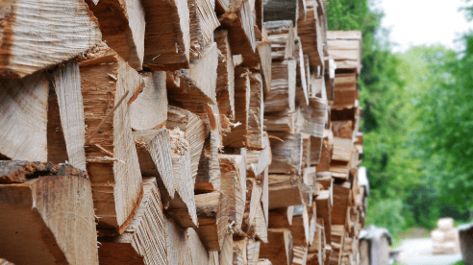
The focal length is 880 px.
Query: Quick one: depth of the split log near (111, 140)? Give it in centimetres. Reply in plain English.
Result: The camera is separated from the split log near (111, 140) by 88.8 centimetres.
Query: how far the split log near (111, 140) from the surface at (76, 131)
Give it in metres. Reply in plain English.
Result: The segment joining the split log near (111, 140) and the surface at (76, 131) has a length of 0.036 metres.
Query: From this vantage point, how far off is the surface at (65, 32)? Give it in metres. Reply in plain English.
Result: The range from the camera to the surface at (65, 32) is 0.865 metres.
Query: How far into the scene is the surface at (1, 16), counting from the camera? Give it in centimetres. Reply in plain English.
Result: From the lens, the surface at (1, 16) is about 83.9 centimetres away.
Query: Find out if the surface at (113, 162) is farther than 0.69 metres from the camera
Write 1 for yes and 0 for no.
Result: 1
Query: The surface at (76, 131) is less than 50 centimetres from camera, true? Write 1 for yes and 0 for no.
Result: 0
